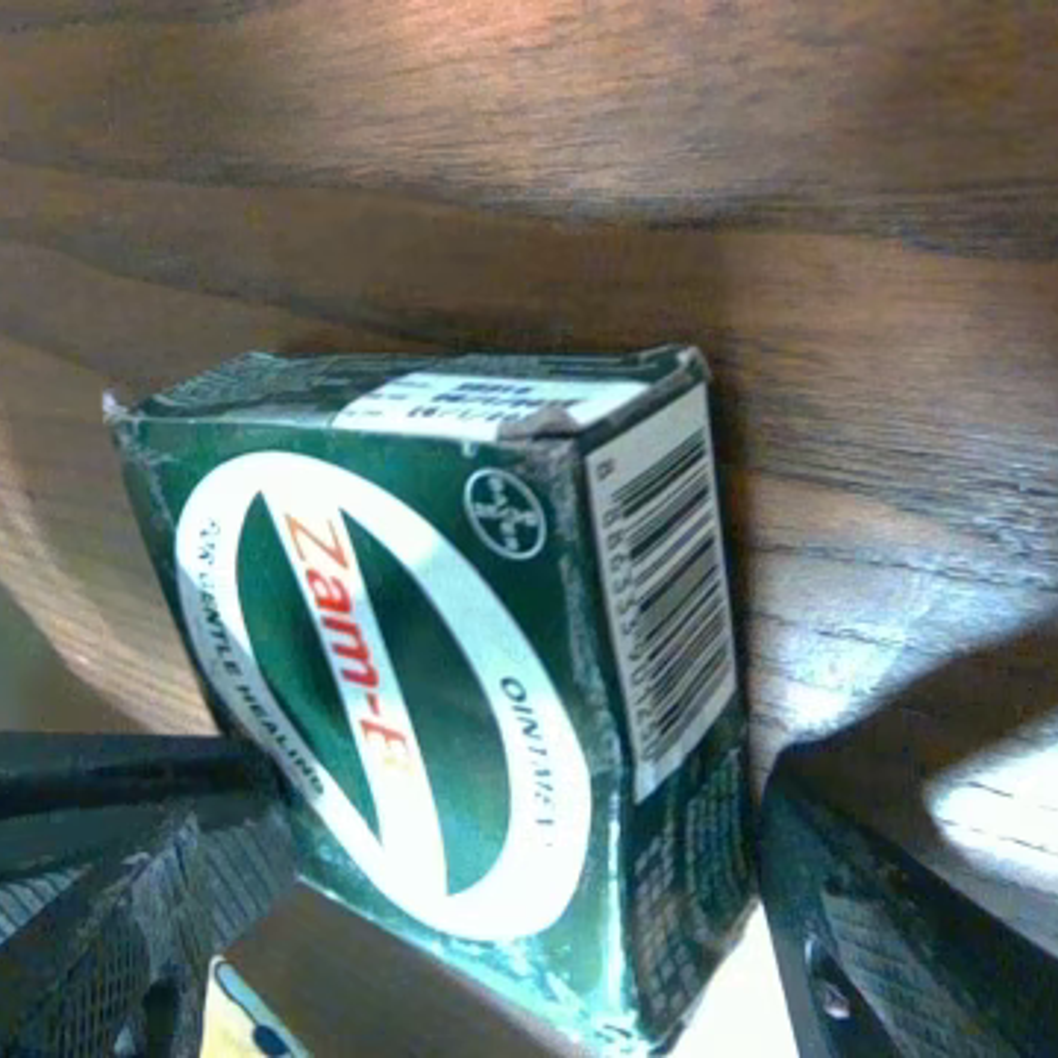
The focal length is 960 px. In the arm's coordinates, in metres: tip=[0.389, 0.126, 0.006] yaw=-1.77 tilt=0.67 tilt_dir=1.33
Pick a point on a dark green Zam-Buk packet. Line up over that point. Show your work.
Dark green Zam-Buk packet: at (430, 524)
Going straight down, the gripper lands at: (468, 875)
Offset right in the image ≈ 0.000 m
Offset up in the image ≈ 0.040 m
Image right, in the arm's axes = (cos(yaw), sin(yaw)) = (cos(-1.77), sin(-1.77)) = (-0.198, -0.980)
Image up, in the arm's axes = (-sin(yaw), cos(yaw)) = (0.980, -0.198)
Move = offset right · image right + offset up · image up = 0.000 · (-0.198, -0.980) + 0.040 · (0.980, -0.198) = (0.039, -0.008) m
Target = tip + move = (0.389, 0.126) + (0.039, -0.008) = (0.428, 0.118) m
Length of the move = √(0.039² + (-0.008)²) = 0.040 m
Already lined up (within 0.02 m)? 0.040 ≥ 0.02, so no
